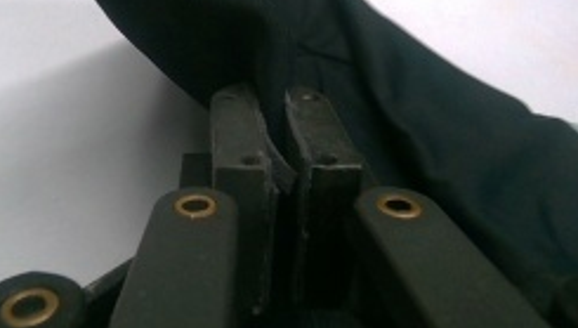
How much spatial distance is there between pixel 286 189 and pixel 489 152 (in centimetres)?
15.5

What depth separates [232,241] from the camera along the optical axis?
0.068 metres

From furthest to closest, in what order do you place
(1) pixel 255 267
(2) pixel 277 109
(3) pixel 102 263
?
(3) pixel 102 263 → (2) pixel 277 109 → (1) pixel 255 267

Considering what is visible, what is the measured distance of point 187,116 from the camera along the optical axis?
0.193 meters

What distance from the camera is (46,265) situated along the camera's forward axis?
14.2cm

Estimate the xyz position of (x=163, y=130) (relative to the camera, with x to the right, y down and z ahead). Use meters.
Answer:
(-0.046, -0.012, 0.185)

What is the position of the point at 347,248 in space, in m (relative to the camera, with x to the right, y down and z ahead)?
(0.009, 0.014, 0.088)

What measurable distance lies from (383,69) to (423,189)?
0.058 meters

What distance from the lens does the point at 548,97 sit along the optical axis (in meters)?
0.336

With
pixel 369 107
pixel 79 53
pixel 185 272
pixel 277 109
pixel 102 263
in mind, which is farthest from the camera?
pixel 369 107

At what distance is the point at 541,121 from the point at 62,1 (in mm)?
212

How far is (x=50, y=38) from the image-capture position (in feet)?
0.585

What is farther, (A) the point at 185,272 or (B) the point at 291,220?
(B) the point at 291,220

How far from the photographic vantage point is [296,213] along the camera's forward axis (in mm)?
89

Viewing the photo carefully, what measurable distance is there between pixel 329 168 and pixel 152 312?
3.8cm

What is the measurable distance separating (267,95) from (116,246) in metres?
0.075

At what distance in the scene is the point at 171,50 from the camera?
0.130m

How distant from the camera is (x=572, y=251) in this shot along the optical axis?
0.203 meters

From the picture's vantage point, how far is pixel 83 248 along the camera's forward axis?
0.491 ft

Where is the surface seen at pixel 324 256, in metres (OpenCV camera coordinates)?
(0.005, 0.015, 0.088)

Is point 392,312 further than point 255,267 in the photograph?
No

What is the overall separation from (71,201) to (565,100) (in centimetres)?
30.9

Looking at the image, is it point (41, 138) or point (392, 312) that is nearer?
point (392, 312)
